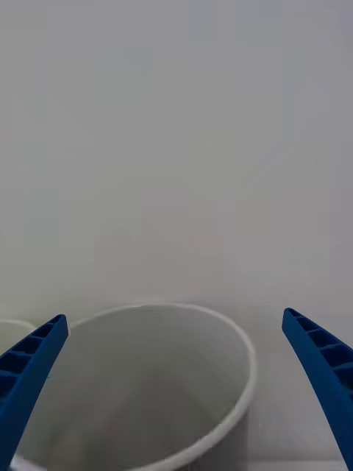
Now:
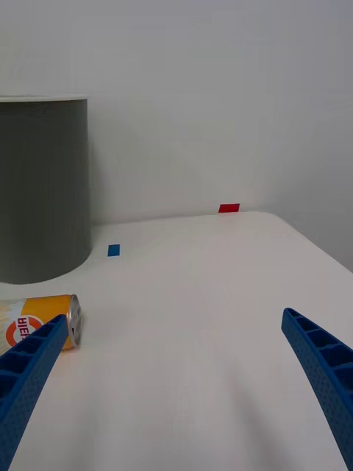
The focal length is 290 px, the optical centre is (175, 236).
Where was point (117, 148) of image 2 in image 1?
[269, 363]
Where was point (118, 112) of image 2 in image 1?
[274, 320]
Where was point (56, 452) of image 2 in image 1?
out of view
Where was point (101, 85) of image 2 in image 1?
[252, 291]
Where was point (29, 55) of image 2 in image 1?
[160, 267]
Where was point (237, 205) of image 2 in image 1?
out of view
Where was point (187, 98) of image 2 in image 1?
out of view
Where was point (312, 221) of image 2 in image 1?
out of view
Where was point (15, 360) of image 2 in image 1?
on the gripper
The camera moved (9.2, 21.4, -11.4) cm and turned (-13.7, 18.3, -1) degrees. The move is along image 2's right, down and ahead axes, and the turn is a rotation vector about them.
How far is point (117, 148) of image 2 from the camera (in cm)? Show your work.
Same point in image 1: (269, 363)
Lens distortion: small
Without the rotation = (269, 363) rotated by (13.7, -18.3, 1) degrees = (169, 283)
Shift in y = 283 - 148 = 135 px
Pixels from centre = 283 - 236 = 47 px
Depth = (focal length * move down - pixels from centre * move ahead) / shift = (290 * 21.4 - 47 * (-11.4)) / 135 = (6206 - (-535.8)) / 135 = 6741.8 / 135 = 49.9 cm
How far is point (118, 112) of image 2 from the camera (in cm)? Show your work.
Same point in image 1: (274, 320)
Lens distortion: small
Without the rotation = (274, 320) rotated by (13.7, -18.3, 1) degrees = (175, 246)
Shift in y = 246 - 112 = 134 px
Pixels from centre = 246 - 236 = 10 px
Depth = (focal length * move down - pixels from centre * move ahead) / shift = (290 * 21.4 - 10 * (-11.4)) / 134 = (6206 - (-114)) / 134 = 6320 / 134 = 47.2 cm
